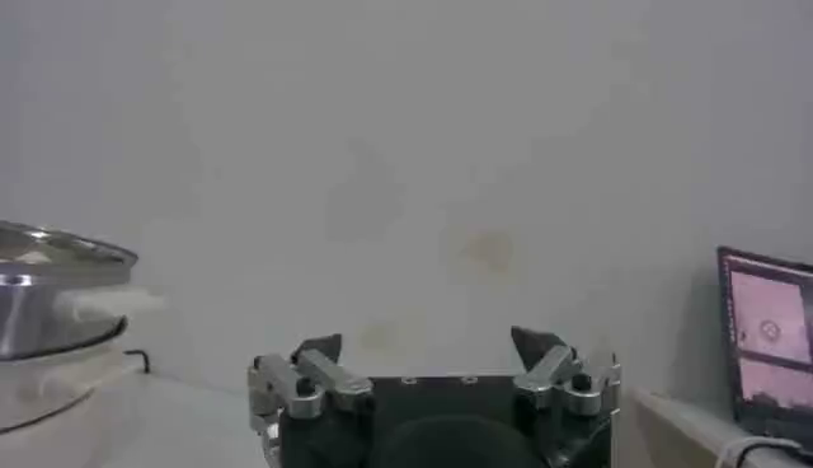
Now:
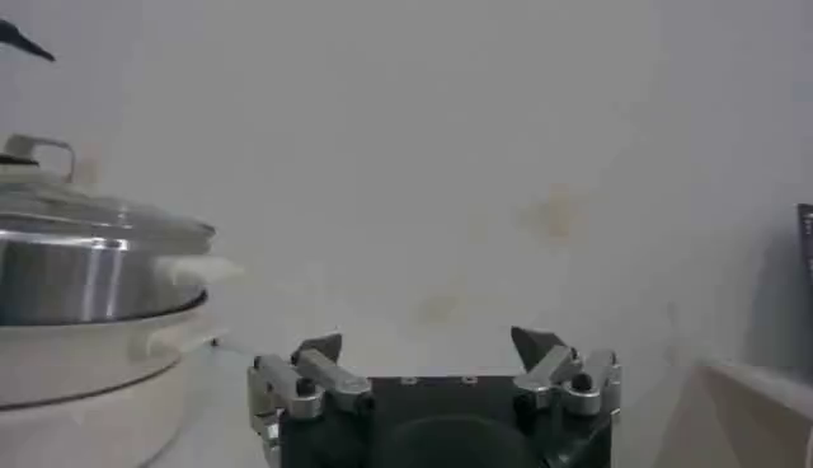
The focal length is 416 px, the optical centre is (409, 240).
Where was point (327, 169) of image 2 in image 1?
[272, 196]
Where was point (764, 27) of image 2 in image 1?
[684, 83]
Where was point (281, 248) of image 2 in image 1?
[222, 273]
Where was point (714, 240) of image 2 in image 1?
[641, 278]
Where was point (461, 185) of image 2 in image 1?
[404, 216]
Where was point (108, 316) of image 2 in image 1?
[3, 354]
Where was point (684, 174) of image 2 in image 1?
[614, 215]
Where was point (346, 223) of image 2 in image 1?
[289, 250]
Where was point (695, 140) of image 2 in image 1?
[625, 183]
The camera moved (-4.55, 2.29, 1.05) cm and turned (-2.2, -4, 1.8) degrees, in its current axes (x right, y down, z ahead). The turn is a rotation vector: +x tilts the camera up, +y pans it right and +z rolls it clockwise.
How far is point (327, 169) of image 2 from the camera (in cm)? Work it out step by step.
Same point in image 1: (272, 196)
Lens distortion: small
With the camera's turn undone = (272, 196) rotated by (2.2, 4, -1.8) degrees = (301, 185)
Disparity in x = 301 - 327 = -26 px
Pixels from centre = 301 - 409 = -108 px
Depth = (focal length × move right - pixels from centre × move ahead) / disparity = (416 × (-4.55) - (-108) × 1.05) / (-26) = (-1892.8 - (-113.4)) / (-26) = -1779.4 / (-26) = 68.4 cm
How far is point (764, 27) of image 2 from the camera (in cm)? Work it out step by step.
Same point in image 1: (684, 83)
Lens distortion: small
With the camera's turn undone = (684, 83) rotated by (2.2, 4, -1.8) degrees = (727, 46)
Disparity in x = 727 - 764 = -37 px
Pixels from centre = 727 - 409 = 318 px
Depth = (focal length × move right - pixels from centre × move ahead) / disparity = (416 × (-4.55) - 318 × 1.05) / (-37) = (-1892.8 - 333.9) / (-37) = -2226.7 / (-37) = 60.2 cm
